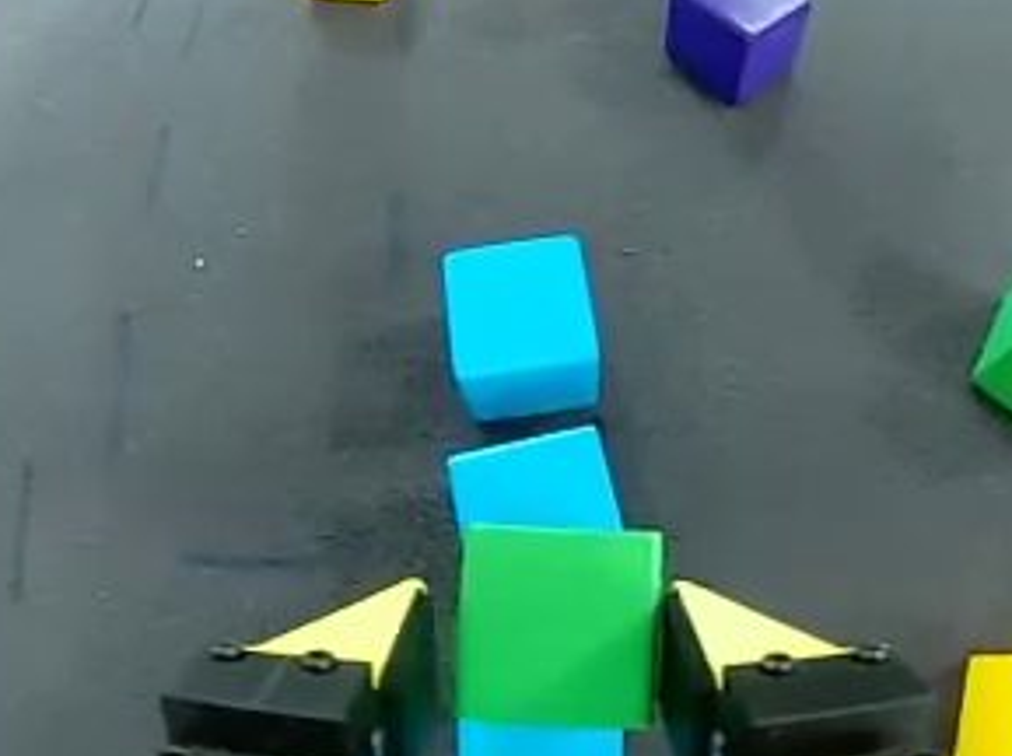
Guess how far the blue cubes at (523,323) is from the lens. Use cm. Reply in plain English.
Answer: About 15.3 cm from the camera.
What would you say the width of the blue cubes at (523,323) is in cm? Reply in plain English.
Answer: I'd put it at 3.0 cm.
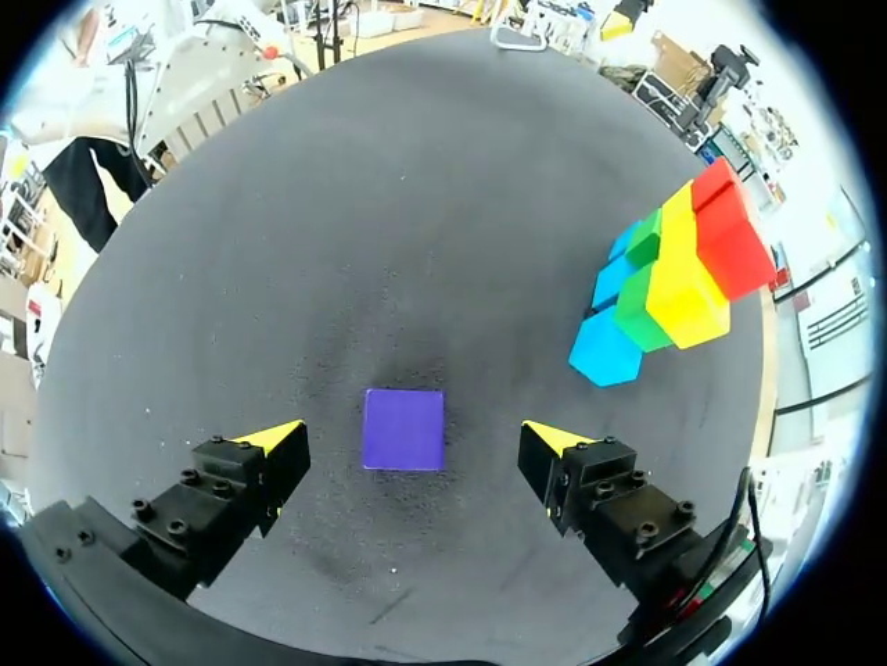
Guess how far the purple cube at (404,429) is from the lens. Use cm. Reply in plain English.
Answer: About 9.7 cm from the camera.
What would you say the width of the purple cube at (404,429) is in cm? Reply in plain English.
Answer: I'd put it at 2.8 cm.
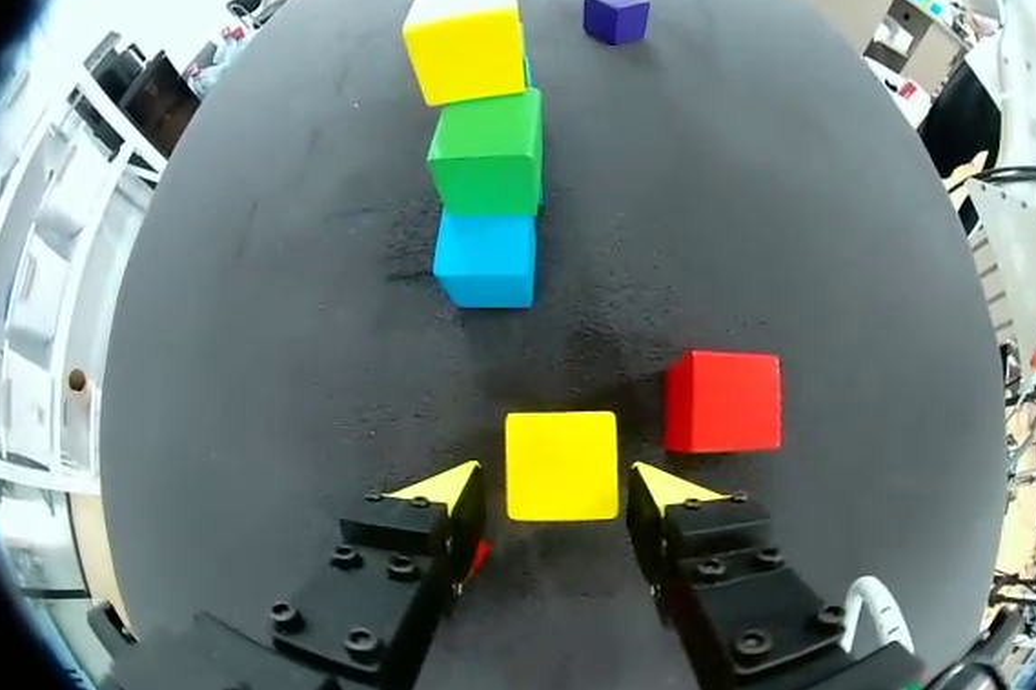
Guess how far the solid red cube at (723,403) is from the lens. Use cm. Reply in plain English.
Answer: About 10.7 cm from the camera.
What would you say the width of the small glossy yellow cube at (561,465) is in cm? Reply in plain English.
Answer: I'd put it at 3.1 cm.
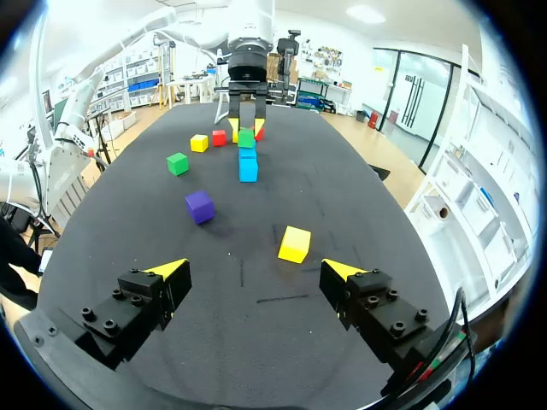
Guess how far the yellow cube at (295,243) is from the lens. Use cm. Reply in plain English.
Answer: About 19.4 cm from the camera.
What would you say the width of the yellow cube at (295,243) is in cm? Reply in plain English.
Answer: I'd put it at 3.3 cm.
